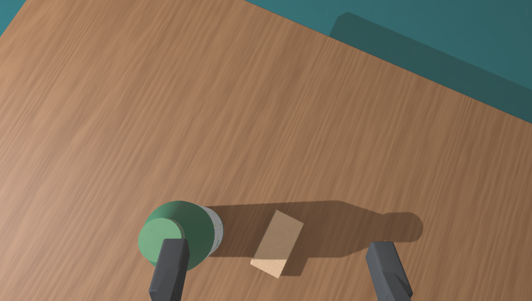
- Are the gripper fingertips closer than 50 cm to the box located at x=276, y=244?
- yes
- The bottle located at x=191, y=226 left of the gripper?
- yes
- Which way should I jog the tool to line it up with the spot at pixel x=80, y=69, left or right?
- I'd say left.
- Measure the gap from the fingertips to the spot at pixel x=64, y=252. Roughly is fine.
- It measures 37 cm.
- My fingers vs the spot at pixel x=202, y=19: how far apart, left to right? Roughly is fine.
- It's 9 cm to the left.
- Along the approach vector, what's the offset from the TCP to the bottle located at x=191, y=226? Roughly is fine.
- 9 cm or so.
